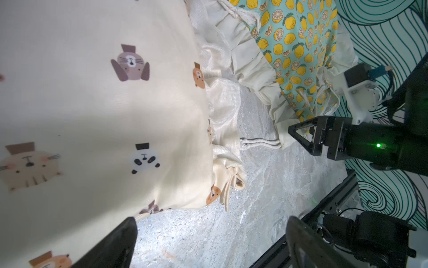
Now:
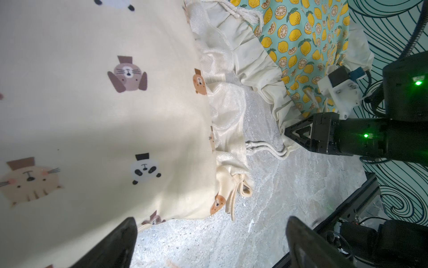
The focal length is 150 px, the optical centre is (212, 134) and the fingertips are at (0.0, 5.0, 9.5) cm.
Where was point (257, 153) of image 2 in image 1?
[250, 148]
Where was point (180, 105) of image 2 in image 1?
[180, 97]
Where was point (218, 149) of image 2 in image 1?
[214, 142]
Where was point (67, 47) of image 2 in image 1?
[71, 32]
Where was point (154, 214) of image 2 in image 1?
[152, 203]
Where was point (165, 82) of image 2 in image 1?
[167, 73]
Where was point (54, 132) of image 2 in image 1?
[55, 117]
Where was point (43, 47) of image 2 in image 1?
[46, 31]
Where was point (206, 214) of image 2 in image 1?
[203, 204]
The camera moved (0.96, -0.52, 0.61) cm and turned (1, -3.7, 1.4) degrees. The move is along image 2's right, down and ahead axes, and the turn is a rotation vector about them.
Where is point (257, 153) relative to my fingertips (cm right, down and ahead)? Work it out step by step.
In image 1: (250, 148)
Lens distortion: small
Without the rotation = (250, 148) rotated by (-1, 3.7, -1.4) degrees = (261, 150)
Parallax in x = 261 - 257 = 4 px, too small to triangulate
Depth by eye: about 30.1 cm
Right of the camera: about 9.2 cm
Down from the camera: about 3.4 cm
From the fingertips = (right, down, depth) - fingertips = (9.2, 3.4, 30.1) - (0.0, 5.0, 9.5) = (9.2, -1.6, 20.6) cm
Would closing now pinch that exact spot? no
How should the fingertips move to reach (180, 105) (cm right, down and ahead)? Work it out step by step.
In image 1: (180, 97)
Lens distortion: small
Without the rotation = (180, 97) rotated by (-1, 3.7, -1.4) degrees = (189, 101)
Parallax in x = 189 - 180 = 9 px, too small to triangulate
Depth by eye: about 16.5 cm
Right of the camera: about -3.5 cm
Down from the camera: about -3.0 cm
From the fingertips = (right, down, depth) - fingertips = (-3.5, -3.0, 16.5) - (0.0, 5.0, 9.5) = (-3.5, -8.0, 7.0) cm
Would closing now pinch that exact spot? no
